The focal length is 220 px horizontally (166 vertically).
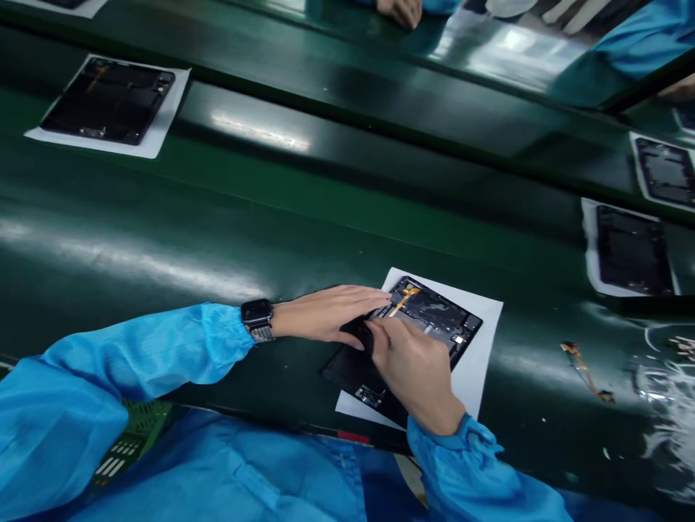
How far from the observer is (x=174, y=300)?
266 millimetres

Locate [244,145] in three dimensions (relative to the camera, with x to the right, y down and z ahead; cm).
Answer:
(-18.4, -27.5, 37.7)

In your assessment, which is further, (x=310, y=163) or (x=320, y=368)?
(x=310, y=163)

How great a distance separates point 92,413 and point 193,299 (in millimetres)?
167

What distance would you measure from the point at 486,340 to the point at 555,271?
0.805ft

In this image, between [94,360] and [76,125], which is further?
[76,125]

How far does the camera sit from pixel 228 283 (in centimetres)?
29.2

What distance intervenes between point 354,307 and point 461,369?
225 mm

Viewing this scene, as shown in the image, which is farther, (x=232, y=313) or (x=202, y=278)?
(x=202, y=278)

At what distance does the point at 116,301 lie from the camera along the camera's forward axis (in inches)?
9.49

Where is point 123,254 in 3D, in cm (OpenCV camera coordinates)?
(-31.8, -1.4, 25.5)

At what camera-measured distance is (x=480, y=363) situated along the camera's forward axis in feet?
1.284

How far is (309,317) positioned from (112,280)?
0.282 meters

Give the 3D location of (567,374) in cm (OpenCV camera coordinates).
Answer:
(34.4, 24.6, 45.6)

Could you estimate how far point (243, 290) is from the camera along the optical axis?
0.296 meters

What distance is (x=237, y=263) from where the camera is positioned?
0.305 metres

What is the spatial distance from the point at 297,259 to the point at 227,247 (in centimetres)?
10.9

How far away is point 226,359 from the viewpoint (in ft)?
0.720

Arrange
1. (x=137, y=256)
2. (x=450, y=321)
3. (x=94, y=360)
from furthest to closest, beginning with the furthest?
(x=450, y=321)
(x=137, y=256)
(x=94, y=360)

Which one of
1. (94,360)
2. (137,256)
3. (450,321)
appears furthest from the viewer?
(450,321)

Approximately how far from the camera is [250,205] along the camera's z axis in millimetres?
338

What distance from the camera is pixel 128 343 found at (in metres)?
0.180

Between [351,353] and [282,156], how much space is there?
1.453 ft
